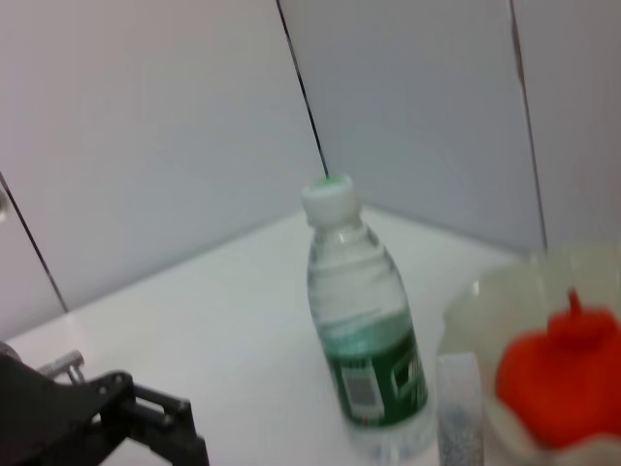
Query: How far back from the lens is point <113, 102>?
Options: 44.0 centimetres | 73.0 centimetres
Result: 73.0 centimetres
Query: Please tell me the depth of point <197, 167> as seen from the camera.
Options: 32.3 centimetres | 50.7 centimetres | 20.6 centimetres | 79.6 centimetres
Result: 79.6 centimetres
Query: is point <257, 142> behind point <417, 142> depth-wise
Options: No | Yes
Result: Yes
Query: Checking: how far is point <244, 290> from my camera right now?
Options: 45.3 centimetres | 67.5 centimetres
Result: 67.5 centimetres
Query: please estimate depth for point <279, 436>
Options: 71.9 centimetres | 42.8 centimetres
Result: 42.8 centimetres
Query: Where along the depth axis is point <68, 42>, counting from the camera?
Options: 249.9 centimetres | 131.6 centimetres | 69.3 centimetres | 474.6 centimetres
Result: 69.3 centimetres
